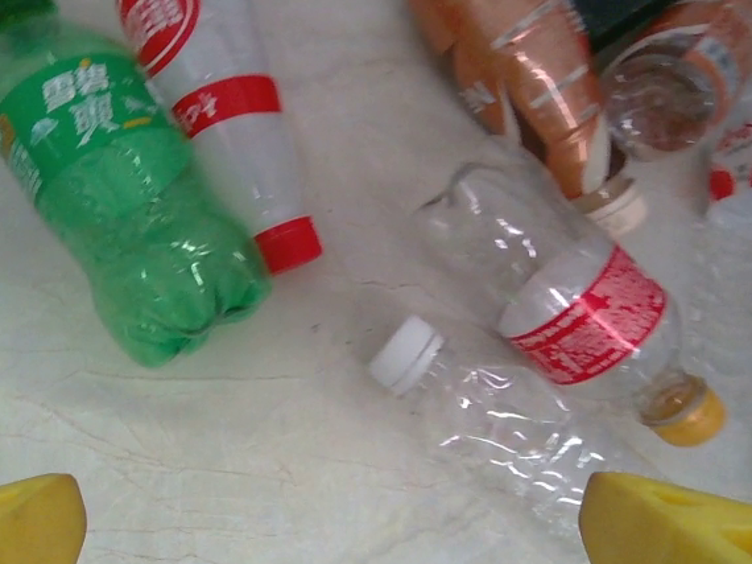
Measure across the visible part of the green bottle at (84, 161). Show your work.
Physical size ≈ 5.4 cm
Opposite edges: (31, 198), (163, 107)
Size in pixels = √((163 - 31)² + (198 - 107)²) = 160 px
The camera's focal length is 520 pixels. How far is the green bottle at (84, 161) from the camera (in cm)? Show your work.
Distance = focal length · physical size / size in pixels = 520 · 5.4 / 160 = 17.6 cm
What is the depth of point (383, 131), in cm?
25.7
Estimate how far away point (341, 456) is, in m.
0.225
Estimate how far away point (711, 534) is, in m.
0.067
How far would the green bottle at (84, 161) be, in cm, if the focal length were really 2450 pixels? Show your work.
Distance = focal length · physical size / size in pixels = 2450 · 5.4 / 160 = 82.7 cm
